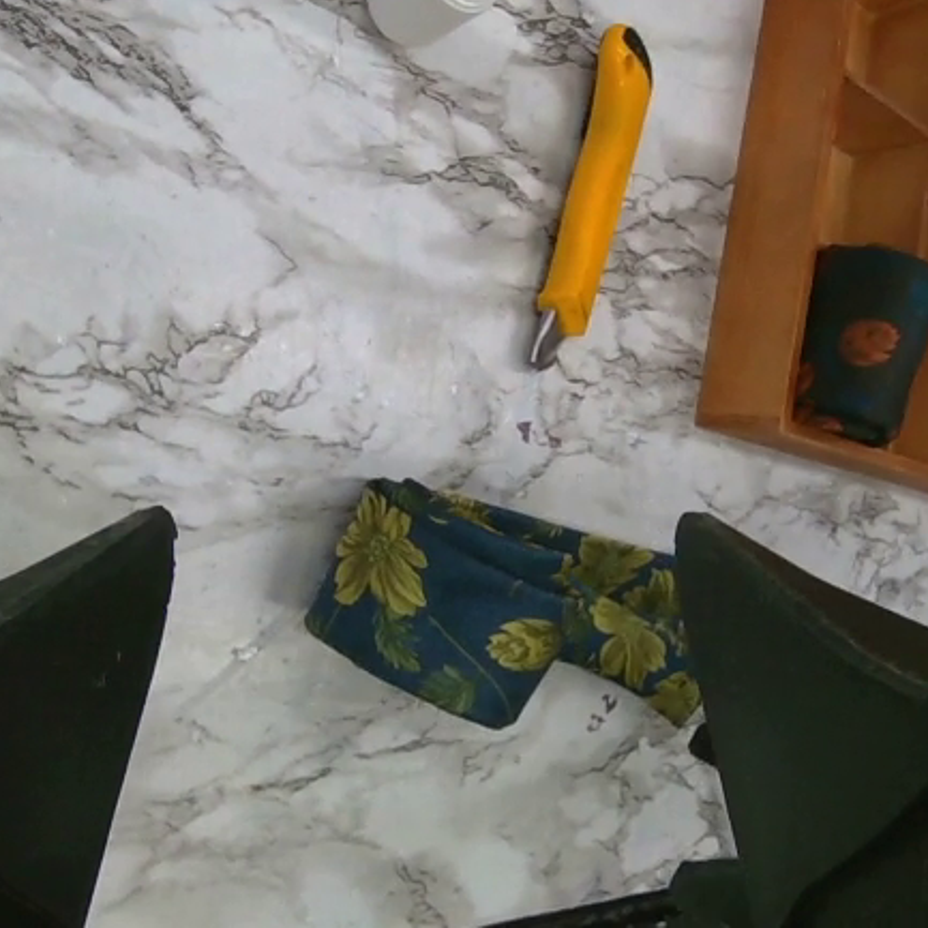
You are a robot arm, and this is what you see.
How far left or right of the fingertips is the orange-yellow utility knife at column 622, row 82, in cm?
Right 7.3 centimetres.

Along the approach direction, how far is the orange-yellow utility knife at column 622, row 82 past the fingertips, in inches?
Approximately 9.7 inches.

